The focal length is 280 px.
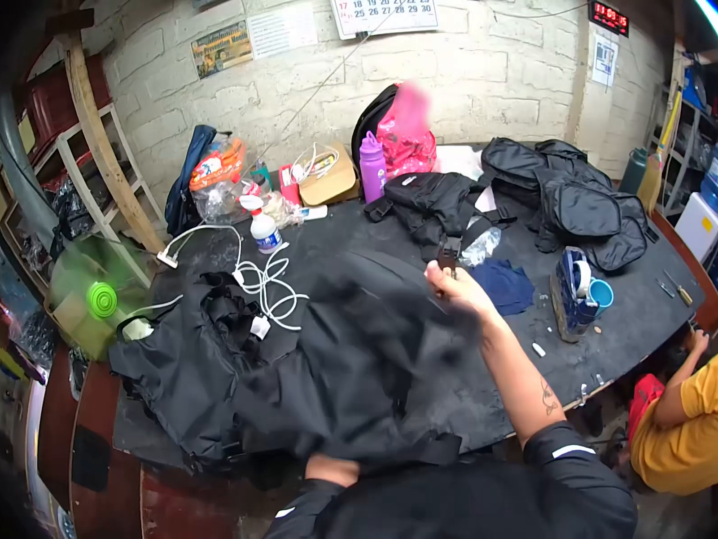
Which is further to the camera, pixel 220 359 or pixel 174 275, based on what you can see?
pixel 174 275

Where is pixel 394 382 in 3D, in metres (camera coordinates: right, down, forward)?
(0.044, 0.145, 0.333)

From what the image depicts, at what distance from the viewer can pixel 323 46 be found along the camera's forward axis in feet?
2.84

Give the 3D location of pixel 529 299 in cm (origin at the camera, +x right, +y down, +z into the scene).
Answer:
(41.5, 7.4, 58.1)

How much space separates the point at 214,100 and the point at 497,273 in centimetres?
132.6

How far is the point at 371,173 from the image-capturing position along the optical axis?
0.81 m

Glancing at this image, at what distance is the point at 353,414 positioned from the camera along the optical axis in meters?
0.31

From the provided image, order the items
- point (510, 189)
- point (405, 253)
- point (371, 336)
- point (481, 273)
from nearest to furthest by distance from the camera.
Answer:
1. point (371, 336)
2. point (481, 273)
3. point (405, 253)
4. point (510, 189)

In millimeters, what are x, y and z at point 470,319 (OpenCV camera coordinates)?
(118, 54, 275)

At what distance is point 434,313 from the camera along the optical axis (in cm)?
29.2

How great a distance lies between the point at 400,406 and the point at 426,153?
80.6 centimetres

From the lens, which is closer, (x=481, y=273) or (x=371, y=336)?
(x=371, y=336)

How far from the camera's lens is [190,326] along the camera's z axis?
0.39 metres

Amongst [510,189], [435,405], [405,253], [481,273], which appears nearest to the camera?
[435,405]

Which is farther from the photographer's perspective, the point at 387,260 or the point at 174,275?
the point at 174,275

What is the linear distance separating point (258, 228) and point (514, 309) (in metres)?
0.72

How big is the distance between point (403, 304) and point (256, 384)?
0.698ft

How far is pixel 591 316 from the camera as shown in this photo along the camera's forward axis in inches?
16.83

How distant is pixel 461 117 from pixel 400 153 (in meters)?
0.60

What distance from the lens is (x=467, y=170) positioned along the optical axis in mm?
861

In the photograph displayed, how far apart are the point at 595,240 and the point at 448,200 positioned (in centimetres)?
48.6

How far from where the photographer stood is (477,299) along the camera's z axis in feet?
1.06

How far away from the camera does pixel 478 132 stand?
117.3 cm
